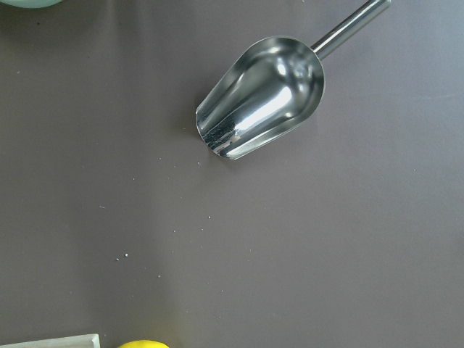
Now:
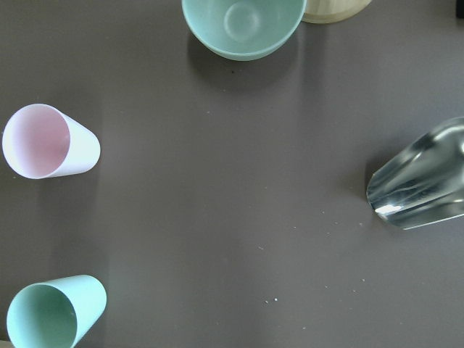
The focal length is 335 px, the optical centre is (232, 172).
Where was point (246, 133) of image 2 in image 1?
[65, 88]
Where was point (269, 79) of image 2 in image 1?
[80, 26]
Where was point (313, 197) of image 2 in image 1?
[147, 144]
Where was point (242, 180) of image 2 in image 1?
[70, 139]
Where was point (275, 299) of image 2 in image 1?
[126, 255]
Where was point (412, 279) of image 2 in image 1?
[255, 207]
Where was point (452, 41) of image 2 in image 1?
out of view
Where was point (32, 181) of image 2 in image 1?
out of view
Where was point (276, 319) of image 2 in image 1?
[130, 273]
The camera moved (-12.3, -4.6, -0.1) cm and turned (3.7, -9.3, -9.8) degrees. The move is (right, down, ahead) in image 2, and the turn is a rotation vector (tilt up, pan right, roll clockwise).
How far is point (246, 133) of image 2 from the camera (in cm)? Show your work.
Match in image 1: (65, 88)
Lens distortion: small
With the camera's turn undone = (65, 88) rotated by (-3.7, 9.3, 9.8) degrees = (143, 94)
Shift in x = 143 − 246 = -103 px
Pixels from centre = 143 − 232 = -89 px
Depth = (focal length × move right − pixels from centre × move ahead) ÷ shift = (335 × (-12.3) − (-89) × (-0.1)) ÷ (-103) = (-4120.5 − 8.9) ÷ (-103) = -4129.4 ÷ (-103) = 40.1 cm
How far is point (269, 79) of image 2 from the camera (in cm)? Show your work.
Match in image 1: (80, 26)
Lens distortion: small
With the camera's turn undone = (80, 26) rotated by (-3.7, 9.3, 9.8) degrees = (167, 40)
Shift in x = 167 − 269 = -102 px
Pixels from centre = 167 − 232 = -65 px
Depth = (focal length × move right − pixels from centre × move ahead) ÷ shift = (335 × (-12.3) − (-65) × (-0.1)) ÷ (-102) = (-4120.5 − 6.5) ÷ (-102) = -4127 ÷ (-102) = 40.5 cm
